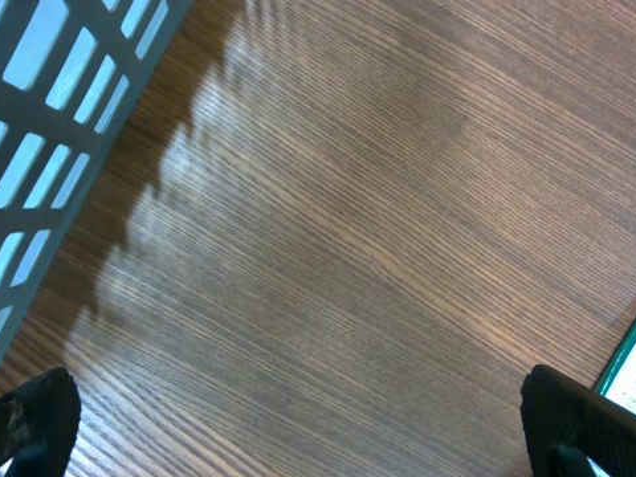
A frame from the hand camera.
With the spot at (54, 429) set to zero depth, the spot at (284, 176) sits at 15 cm.
The spot at (606, 187) is at a depth of 25 cm.
Between the spot at (546, 390) and the spot at (372, 188), the greater distance from the camera belongs to the spot at (372, 188).
Along the camera's viewing axis, the spot at (588, 117) is 25 cm out.
Measured in 3D, the distance from the spot at (546, 390) to the spot at (606, 187) is 21 cm.
